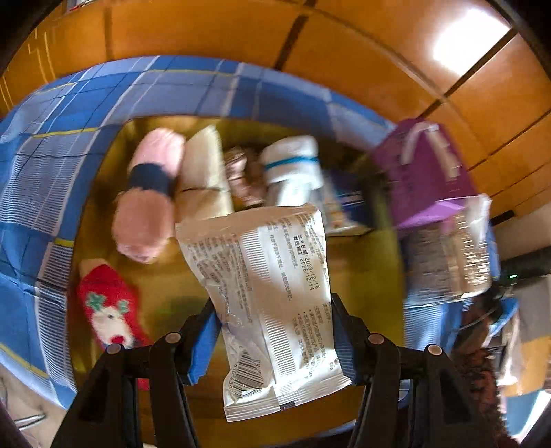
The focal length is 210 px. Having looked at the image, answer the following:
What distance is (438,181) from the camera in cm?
14.1

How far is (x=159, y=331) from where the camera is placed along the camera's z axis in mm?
150

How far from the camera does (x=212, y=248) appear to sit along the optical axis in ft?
0.332

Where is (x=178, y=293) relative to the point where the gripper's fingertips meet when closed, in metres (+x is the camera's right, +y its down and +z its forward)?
(-0.081, 0.011, 0.036)

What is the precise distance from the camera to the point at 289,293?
101mm

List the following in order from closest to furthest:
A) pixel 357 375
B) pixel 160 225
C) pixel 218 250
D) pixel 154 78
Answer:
pixel 357 375 < pixel 218 250 < pixel 160 225 < pixel 154 78

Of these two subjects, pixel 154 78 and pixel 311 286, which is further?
pixel 154 78

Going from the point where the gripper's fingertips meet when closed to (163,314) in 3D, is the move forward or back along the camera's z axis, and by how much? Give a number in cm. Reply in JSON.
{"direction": "forward", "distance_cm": 2.5}

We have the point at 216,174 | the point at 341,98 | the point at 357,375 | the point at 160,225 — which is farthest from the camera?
the point at 341,98

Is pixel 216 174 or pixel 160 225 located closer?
pixel 160 225

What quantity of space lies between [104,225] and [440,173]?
0.305 m

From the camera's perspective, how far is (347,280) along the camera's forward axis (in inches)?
8.67

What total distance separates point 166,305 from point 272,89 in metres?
0.347

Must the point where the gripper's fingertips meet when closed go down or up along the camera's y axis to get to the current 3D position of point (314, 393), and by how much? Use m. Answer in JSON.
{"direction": "down", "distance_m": 0.056}

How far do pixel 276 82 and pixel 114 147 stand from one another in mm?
295

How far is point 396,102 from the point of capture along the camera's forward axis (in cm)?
37.0

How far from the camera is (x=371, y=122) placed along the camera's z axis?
357 mm

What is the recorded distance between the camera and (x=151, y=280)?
0.161m

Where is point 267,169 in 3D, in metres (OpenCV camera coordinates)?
(-0.006, -0.070, 0.200)

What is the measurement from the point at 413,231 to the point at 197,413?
11.79 inches

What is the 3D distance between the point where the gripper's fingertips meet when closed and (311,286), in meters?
0.034

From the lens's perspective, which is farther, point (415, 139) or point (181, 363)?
point (415, 139)

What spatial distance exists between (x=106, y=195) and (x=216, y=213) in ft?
0.351

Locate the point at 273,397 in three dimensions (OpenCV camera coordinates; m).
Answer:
(0.000, 0.088, 0.095)

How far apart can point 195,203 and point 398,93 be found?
1.680 ft

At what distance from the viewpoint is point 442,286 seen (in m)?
0.183

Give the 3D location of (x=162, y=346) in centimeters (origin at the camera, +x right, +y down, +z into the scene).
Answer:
(-4.4, 4.2, 6.8)
